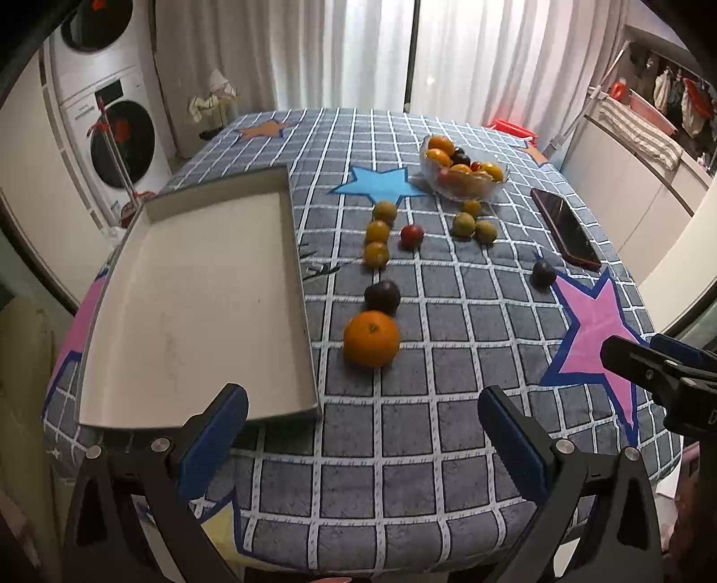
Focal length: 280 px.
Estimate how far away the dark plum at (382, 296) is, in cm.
21.9
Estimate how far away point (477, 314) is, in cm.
22.6
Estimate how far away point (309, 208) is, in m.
0.298
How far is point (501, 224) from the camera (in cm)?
29.7
